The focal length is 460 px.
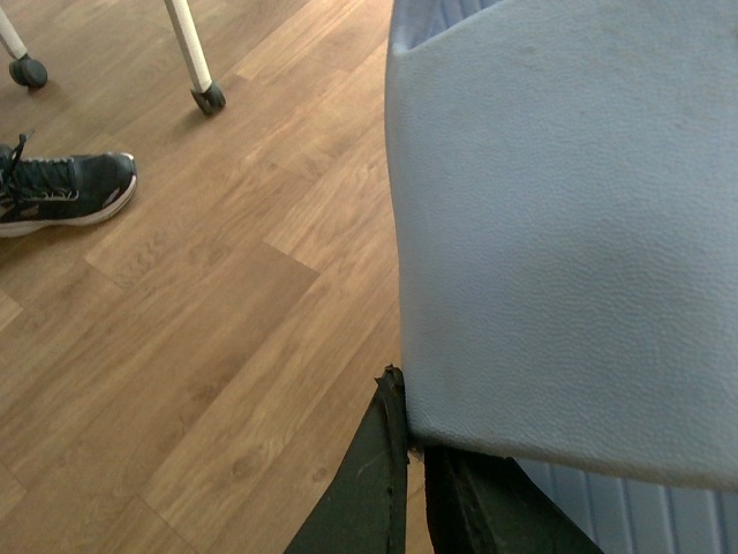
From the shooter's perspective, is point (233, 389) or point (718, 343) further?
point (233, 389)

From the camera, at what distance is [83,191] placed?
66.2 cm

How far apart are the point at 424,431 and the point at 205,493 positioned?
0.507 meters

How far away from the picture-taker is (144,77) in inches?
34.95

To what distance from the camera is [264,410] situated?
0.544m

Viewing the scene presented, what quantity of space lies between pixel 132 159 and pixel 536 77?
77.4cm

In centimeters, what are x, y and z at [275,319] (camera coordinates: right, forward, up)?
(-12.2, 60.1, -4.6)

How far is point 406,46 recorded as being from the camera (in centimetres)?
9.2

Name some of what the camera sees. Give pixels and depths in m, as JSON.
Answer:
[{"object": "white sole", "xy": [98, 216], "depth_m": 0.680}]

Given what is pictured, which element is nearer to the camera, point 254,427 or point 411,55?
point 411,55

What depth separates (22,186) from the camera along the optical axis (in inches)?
24.92

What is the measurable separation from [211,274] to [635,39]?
0.636 metres

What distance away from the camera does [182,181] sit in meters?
0.737

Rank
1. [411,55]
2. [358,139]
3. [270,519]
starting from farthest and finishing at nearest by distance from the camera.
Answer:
1. [358,139]
2. [270,519]
3. [411,55]

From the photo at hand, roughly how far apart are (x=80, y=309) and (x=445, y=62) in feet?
2.288

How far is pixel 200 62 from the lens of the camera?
71.3 centimetres

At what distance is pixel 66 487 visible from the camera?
0.520 m

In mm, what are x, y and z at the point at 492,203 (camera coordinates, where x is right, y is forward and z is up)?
(19, 69, 12)
